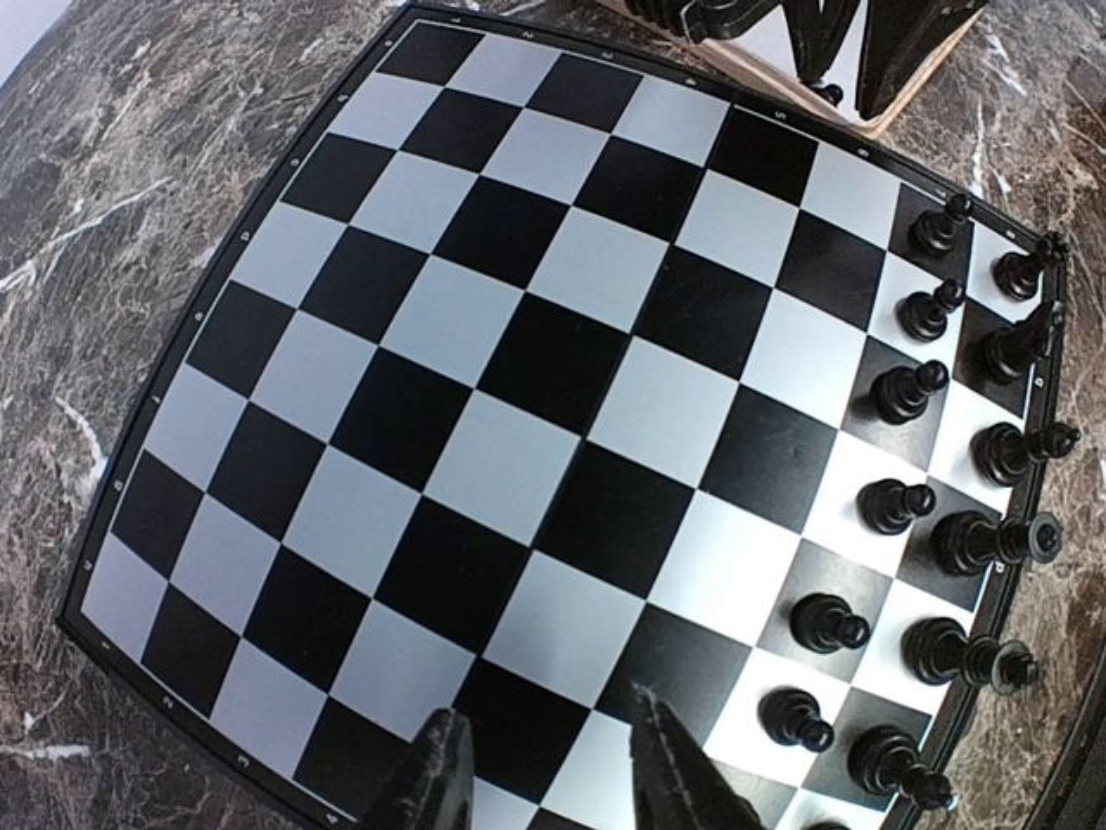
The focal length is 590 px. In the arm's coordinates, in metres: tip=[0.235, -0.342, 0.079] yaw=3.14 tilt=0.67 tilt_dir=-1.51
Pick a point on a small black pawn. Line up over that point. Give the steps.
Small black pawn: pixel (823, 621)
Spot straight below the gripper: (563, 678)
Offset right in the image: about 0.066 m
Offset up in the image: about 0.011 m
Image right, in the arm's axes = (cos(yaw), sin(yaw)) = (cos(3.14), sin(3.14)) = (-1.000, 0.002)
Image up, in the arm's axes = (-sin(yaw), cos(yaw)) = (-0.002, -1.000)
Move = offset right * image right + offset up * image up = 0.066 * (-1.000, 0.002) + 0.011 * (-0.002, -1.000) = (-0.066, -0.011) m
New position = tip + move = (0.235, -0.342) + (-0.066, -0.011) = (0.169, -0.353) m
Distance to move = sqrt((-0.066)^2 + (-0.011)^2) = 0.067 m
Lined up to begin with (within 0.02 m)? 0.067 >= 0.02, so no
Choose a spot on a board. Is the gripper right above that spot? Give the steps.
Board: pixel (502, 436)
Spot straight below the gripper: (563, 678)
Offset right in the image: about -0.015 m
Offset up in the image: about 0.063 m
Image right, in the arm's axes = (cos(yaw), sin(yaw)) = (cos(3.14), sin(3.14)) = (-1.000, 0.002)
Image up, in the arm's axes = (-sin(yaw), cos(yaw)) = (-0.002, -1.000)
Move = offset right * image right + offset up * image up = -0.015 * (-1.000, 0.002) + 0.063 * (-0.002, -1.000) = (0.015, -0.063) m
New position = tip + move = (0.235, -0.342) + (0.015, -0.063) = (0.250, -0.405) m
Distance to move = sqrt(0.015^2 + (-0.063)^2) = 0.065 m
Lined up (within 0.02 m)? 0.065 >= 0.02, so no
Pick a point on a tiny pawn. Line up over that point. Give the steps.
Tiny pawn: pixel (889, 505)
Spot straight below the gripper: (563, 678)
Offset right in the image: about 0.087 m
Offset up in the image: about 0.038 m
Image right, in the arm's axes = (cos(yaw), sin(yaw)) = (cos(3.14), sin(3.14)) = (-1.000, 0.002)
Image up, in the arm's axes = (-sin(yaw), cos(yaw)) = (-0.002, -1.000)
Move = offset right * image right + offset up * image up = 0.087 * (-1.000, 0.002) + 0.038 * (-0.002, -1.000) = (-0.087, -0.038) m
New position = tip + move = (0.235, -0.342) + (-0.087, -0.038) = (0.148, -0.380) m
Distance to move = sqrt((-0.087)^2 + (-0.038)^2) = 0.095 m
Lined up to begin with (within 0.02 m)? 0.095 >= 0.02, so no
